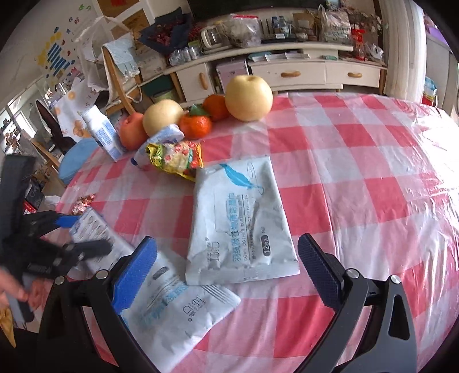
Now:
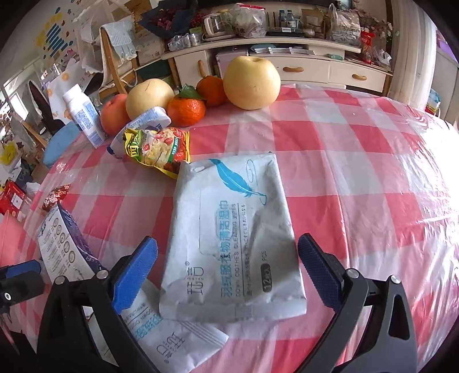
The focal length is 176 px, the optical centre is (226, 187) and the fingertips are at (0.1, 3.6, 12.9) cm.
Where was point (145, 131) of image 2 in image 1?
[165, 145]
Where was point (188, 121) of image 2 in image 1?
[198, 135]
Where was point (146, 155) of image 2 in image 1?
[168, 164]
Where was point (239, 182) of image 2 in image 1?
[242, 179]
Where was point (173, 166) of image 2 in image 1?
[190, 172]
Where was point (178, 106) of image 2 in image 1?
[189, 122]
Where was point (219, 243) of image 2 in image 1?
[229, 223]
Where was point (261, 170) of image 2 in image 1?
[259, 169]
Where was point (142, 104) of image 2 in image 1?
[158, 122]
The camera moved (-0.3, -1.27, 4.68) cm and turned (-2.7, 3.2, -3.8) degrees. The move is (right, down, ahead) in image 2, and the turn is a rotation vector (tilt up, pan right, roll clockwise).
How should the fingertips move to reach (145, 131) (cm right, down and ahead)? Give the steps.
Match in image 1: (165, 145)
Lens distortion: too large to triangulate
Depth ≈ 16.7 cm
Right of the camera ≈ -8.8 cm
Down from the camera ≈ -6.0 cm
From the fingertips = (right, down, depth) - fingertips = (-8.8, -6.0, 16.7) - (0.1, 3.6, 12.9) = (-8.9, -9.6, 3.8) cm
Is that point where the fingertips would close? no
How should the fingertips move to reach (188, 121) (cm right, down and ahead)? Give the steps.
Match in image 1: (198, 135)
Lens distortion: small
Without the rotation = (198, 135) rotated by (2.7, -3.2, 3.8) degrees = (191, 123)
Parallax in x = 191 - 188 = 3 px, too small to triangulate
Depth ≈ 22.2 cm
Right of the camera ≈ -5.2 cm
Down from the camera ≈ -8.8 cm
From the fingertips = (right, down, depth) - fingertips = (-5.2, -8.8, 22.2) - (0.1, 3.6, 12.9) = (-5.3, -12.4, 9.3) cm
Is that point where the fingertips would close? no
